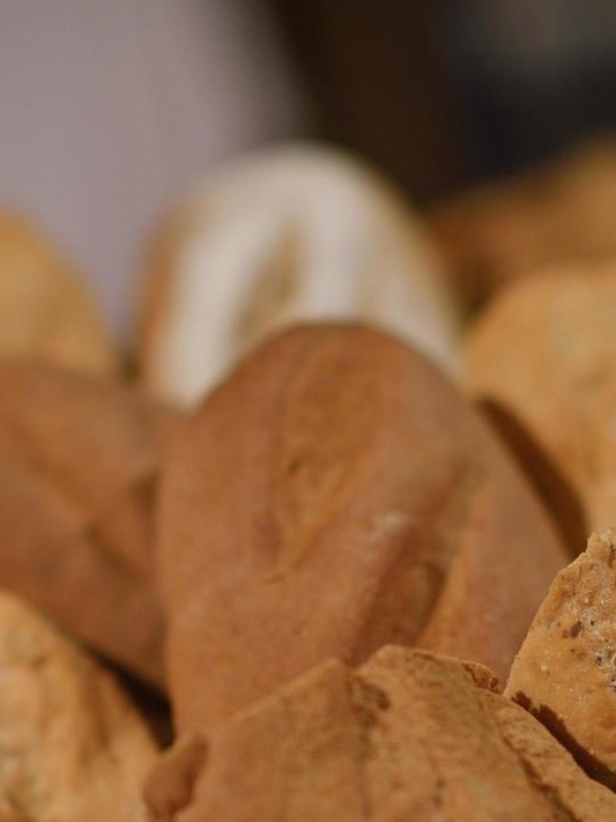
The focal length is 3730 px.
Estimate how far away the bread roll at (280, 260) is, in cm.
102.9
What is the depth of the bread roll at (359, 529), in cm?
83.2
